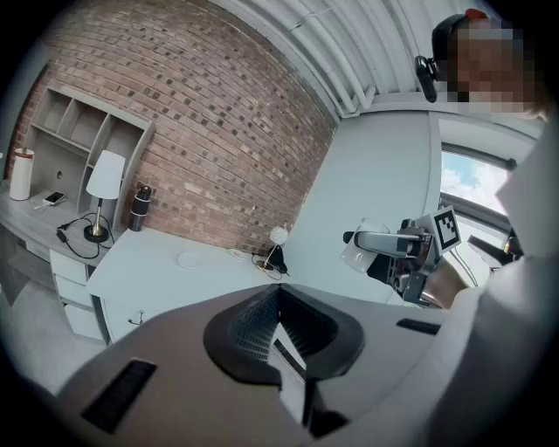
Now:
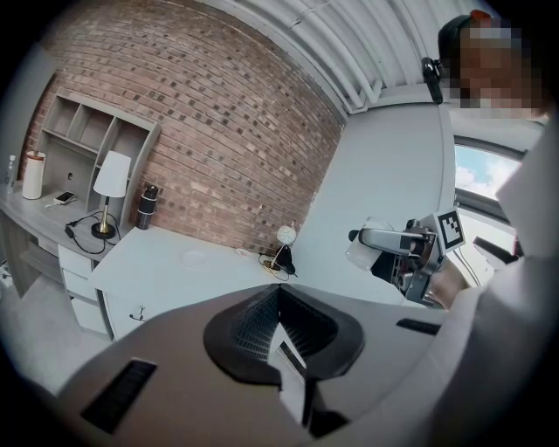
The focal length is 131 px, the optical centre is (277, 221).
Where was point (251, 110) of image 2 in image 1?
[247, 111]
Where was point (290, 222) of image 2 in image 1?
[282, 222]
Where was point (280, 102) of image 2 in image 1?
[275, 104]
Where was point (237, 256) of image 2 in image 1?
[231, 256]
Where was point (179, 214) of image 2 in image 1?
[172, 215]
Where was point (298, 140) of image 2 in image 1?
[291, 143]
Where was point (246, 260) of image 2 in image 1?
[240, 261]
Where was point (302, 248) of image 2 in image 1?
[293, 248]
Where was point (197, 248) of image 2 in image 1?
[192, 249]
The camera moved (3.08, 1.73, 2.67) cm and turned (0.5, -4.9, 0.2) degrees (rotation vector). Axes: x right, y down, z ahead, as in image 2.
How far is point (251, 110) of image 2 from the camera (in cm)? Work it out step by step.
Same point in image 1: (247, 111)
Lens distortion: too large to triangulate
Depth by eye ≈ 77.9 cm
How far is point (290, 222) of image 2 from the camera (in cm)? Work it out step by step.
Same point in image 1: (282, 222)
Lens distortion: small
Corrected for the turn = (282, 222) rotated by (-0.5, 4.9, -0.2) degrees = (293, 223)
Parallax in x = 293 - 290 = 3 px, too small to triangulate
Depth by eye ≈ 127.4 cm
